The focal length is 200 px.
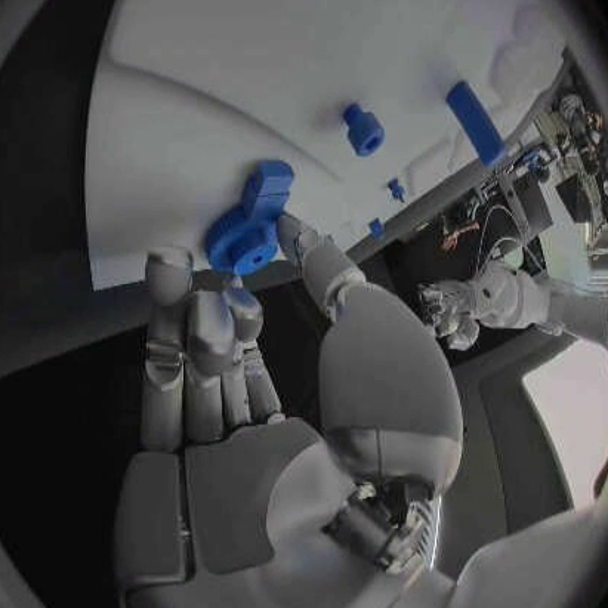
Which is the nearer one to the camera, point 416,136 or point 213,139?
point 213,139

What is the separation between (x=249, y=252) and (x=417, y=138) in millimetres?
142

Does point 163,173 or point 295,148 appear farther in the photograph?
point 295,148

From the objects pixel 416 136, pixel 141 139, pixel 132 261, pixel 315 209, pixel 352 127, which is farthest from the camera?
pixel 315 209

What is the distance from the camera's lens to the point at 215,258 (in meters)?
0.117

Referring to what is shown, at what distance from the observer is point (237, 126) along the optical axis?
0.062 meters

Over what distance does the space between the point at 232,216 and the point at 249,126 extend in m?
0.049

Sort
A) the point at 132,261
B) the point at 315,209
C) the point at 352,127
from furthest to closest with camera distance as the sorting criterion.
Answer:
the point at 315,209 > the point at 132,261 > the point at 352,127

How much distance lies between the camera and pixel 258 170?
88 mm

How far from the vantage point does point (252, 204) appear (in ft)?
0.323

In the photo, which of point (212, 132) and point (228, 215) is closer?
point (212, 132)

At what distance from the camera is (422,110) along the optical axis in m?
0.081

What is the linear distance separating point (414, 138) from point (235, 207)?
0.440ft

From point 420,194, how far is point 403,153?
0.632ft

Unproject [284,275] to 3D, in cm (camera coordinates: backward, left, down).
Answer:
(-34.9, 3.4, -4.0)

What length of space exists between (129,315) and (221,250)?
0.132 metres

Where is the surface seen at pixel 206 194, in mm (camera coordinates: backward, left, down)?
(-85, 47, -44)

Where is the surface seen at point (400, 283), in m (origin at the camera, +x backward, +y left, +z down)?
(-2.735, -1.405, -0.241)

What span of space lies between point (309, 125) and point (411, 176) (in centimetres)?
16.9

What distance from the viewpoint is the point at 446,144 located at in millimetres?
145

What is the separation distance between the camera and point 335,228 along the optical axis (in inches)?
9.26

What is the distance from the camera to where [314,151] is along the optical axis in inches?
3.18

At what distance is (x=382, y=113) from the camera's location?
0.247 ft
